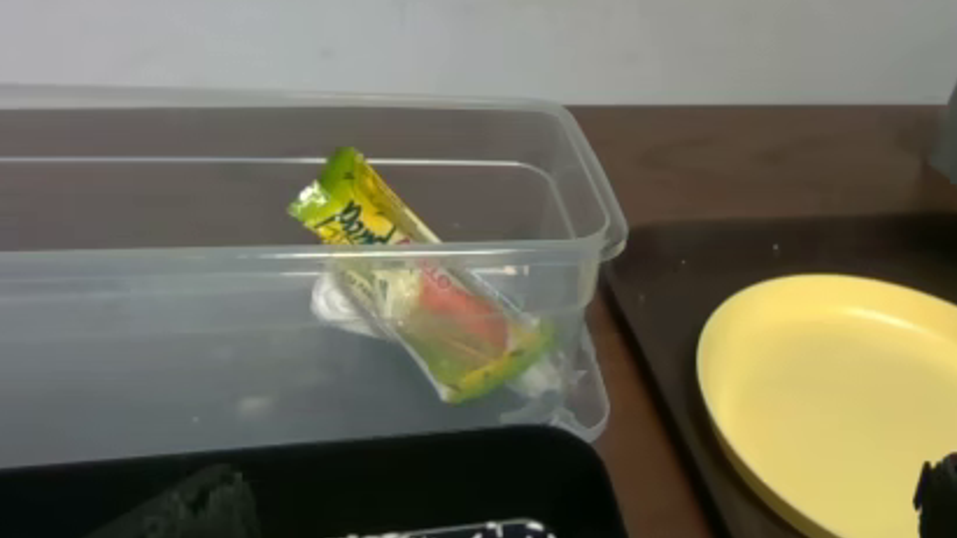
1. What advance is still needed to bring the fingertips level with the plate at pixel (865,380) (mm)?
229 mm
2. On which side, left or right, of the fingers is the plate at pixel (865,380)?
Right
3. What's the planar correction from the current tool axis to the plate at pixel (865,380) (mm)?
Right: 138 mm / down: 155 mm
